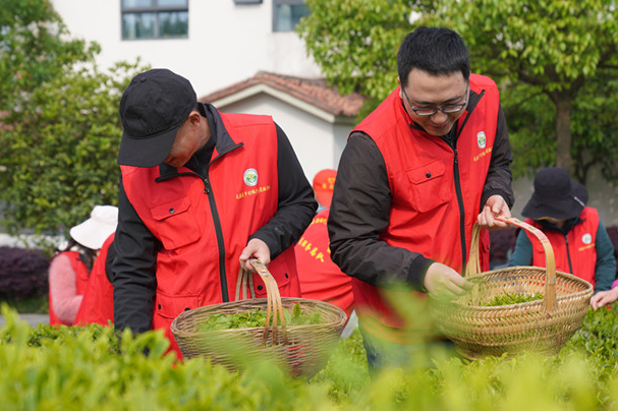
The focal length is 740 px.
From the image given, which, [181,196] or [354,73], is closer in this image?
[181,196]

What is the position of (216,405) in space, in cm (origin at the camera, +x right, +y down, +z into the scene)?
(-18, 39, 146)

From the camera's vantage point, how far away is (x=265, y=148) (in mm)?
3032

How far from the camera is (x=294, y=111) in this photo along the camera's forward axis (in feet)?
53.0

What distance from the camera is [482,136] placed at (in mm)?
3061

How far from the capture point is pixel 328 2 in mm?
11603

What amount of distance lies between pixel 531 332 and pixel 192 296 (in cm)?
126

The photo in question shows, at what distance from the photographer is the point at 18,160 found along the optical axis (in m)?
13.0

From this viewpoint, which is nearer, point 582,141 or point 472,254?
point 472,254

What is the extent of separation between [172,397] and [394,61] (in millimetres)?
9662

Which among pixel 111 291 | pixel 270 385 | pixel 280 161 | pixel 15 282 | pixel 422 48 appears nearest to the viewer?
pixel 270 385

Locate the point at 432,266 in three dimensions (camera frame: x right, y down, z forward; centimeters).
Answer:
(44, 22, 267)

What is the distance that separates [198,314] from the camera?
2678 millimetres

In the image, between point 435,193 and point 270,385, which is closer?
point 270,385

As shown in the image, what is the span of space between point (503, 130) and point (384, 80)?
765 centimetres

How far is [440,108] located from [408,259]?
1.84 ft

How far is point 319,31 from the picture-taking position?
11.9m

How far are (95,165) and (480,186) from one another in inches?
415

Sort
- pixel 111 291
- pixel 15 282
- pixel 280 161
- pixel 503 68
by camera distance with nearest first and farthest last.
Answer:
pixel 280 161 → pixel 111 291 → pixel 503 68 → pixel 15 282

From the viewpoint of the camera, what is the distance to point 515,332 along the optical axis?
262 centimetres

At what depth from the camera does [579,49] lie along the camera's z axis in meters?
10.4

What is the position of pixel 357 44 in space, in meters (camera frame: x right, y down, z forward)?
(0.75, -2.48, 11.38)

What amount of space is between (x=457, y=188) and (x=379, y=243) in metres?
0.42
